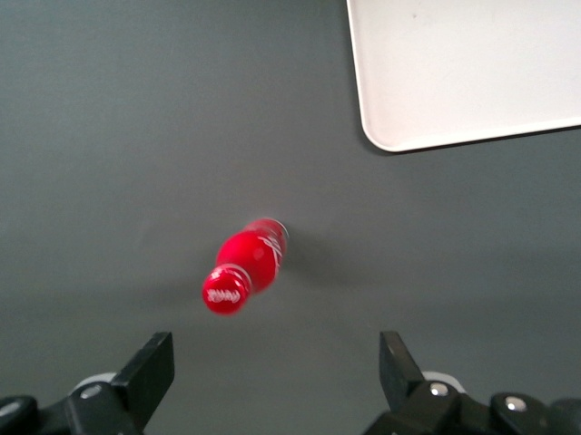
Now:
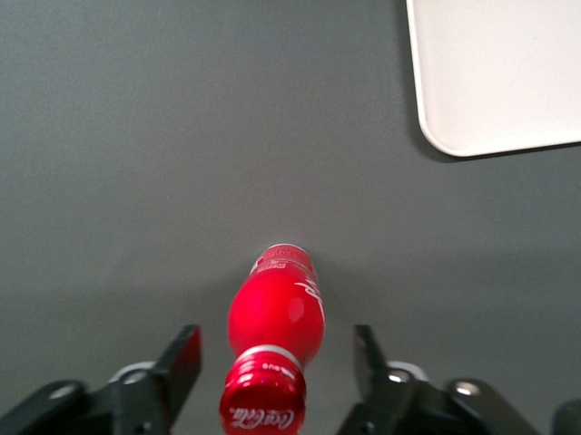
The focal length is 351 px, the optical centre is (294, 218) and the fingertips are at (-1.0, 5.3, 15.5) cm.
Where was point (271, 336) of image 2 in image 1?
[234, 262]
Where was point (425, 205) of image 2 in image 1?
[368, 188]
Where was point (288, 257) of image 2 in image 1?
[263, 225]
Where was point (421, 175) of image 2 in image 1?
[365, 165]
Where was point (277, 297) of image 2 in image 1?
[247, 244]
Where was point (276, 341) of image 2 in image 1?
[237, 265]
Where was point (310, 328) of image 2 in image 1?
[266, 266]
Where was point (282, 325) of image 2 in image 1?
[247, 258]
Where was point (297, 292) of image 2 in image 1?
[260, 244]
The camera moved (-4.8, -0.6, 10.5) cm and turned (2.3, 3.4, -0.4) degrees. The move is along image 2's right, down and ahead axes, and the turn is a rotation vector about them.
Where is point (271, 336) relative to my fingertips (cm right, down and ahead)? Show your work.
In image 1: (234, 262)
Lens distortion: small
Without the rotation = (234, 262) rotated by (-2.3, -3.4, 0.4) degrees = (212, 277)
Shift in x = 212 - 271 = -59 px
Pixels from centre = 212 - 294 = -82 px
Depth = (focal length · move right - pixels from centre · move ahead) / shift = (351 · (-4.8) - (-82) · 10.5) / (-59) = (-1684.8 - (-861)) / (-59) = -823.8 / (-59) = 14.0 cm
Right of the camera = (x - centre x) · depth / focal length = (271 - 294) · 14.0 / 351 = -0.9 cm
Down from the camera = (y - centre y) · depth / focal length = (336 - 218) · 14.0 / 351 = 4.7 cm
Offset = (right, down, depth) - fingertips = (-0.9, 4.7, 14.0) - (-1.0, 5.3, 15.5) = (0.1, -0.6, -1.5) cm
Would closing now pinch that exact spot? yes
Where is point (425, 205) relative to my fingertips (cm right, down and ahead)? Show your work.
In image 1: (368, 188)
Lens distortion: small
Without the rotation = (368, 188) rotated by (-2.3, -3.4, 0.4) degrees = (346, 203)
Shift in x = 346 - 425 = -79 px
Pixels from centre = 346 - 294 = 52 px
Depth = (focal length · move right - pixels from centre · move ahead) / shift = (351 · (-4.8) - 52 · 10.5) / (-79) = (-1684.8 - 546) / (-79) = -2230.8 / (-79) = 28.2 cm
Right of the camera = (x - centre x) · depth / focal length = (425 - 294) · 28.2 / 351 = 10.5 cm
Down from the camera = (y - centre y) · depth / focal length = (205 - 218) · 28.2 / 351 = -1.0 cm
Offset = (right, down, depth) - fingertips = (10.5, -1.0, 28.2) - (-1.0, 5.3, 15.5) = (11.5, -6.3, 12.7) cm
Would closing now pinch that exact spot? no
